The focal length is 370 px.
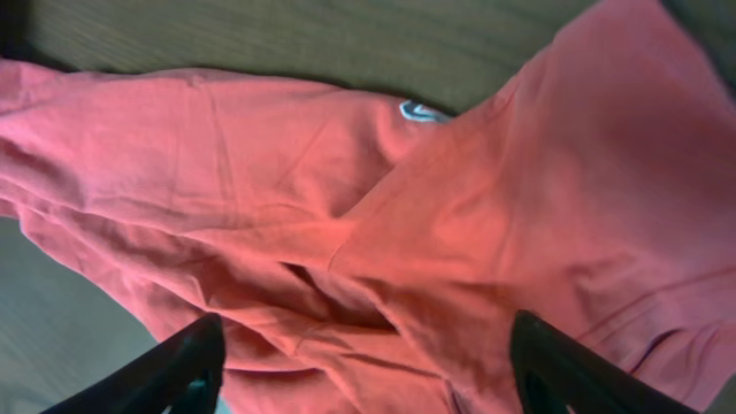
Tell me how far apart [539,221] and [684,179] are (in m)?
0.061

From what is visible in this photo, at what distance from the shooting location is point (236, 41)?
27.1cm

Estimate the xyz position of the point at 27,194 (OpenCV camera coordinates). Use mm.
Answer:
(-302, -9, 331)

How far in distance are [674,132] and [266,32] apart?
0.810 feet

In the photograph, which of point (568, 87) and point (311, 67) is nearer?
point (568, 87)

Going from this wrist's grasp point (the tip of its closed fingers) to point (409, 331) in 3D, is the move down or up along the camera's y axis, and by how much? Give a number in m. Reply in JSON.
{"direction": "down", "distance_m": 0.034}

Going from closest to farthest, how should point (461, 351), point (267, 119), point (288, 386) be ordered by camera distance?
point (461, 351) → point (288, 386) → point (267, 119)

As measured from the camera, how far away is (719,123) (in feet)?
0.518

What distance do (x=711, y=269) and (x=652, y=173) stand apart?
47mm

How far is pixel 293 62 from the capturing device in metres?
0.256

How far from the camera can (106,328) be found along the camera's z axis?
1.010 feet

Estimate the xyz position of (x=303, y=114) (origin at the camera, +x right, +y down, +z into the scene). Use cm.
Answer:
(-4.1, -6.0, 24.8)

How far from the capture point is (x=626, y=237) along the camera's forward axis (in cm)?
16.9

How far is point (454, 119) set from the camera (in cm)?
21.2

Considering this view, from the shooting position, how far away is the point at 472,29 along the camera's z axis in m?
0.218

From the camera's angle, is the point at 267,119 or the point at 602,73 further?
the point at 267,119

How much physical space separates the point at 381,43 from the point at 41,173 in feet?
1.037

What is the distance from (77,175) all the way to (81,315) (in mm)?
120

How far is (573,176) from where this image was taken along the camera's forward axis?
177mm

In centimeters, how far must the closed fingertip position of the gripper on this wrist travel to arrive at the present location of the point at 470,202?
12.2

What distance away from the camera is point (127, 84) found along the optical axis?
298 millimetres

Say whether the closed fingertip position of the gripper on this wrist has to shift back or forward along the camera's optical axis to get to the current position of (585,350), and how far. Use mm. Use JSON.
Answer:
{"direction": "back", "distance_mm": 23}

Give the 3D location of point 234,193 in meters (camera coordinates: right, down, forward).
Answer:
(-0.091, -0.008, 0.259)

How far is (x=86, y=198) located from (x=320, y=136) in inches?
8.55

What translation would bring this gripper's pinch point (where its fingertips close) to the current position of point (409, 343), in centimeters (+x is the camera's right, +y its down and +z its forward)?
(2.5, 4.1, 10.9)

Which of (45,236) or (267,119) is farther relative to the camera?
(45,236)

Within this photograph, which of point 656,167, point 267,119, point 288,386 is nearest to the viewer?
point 656,167
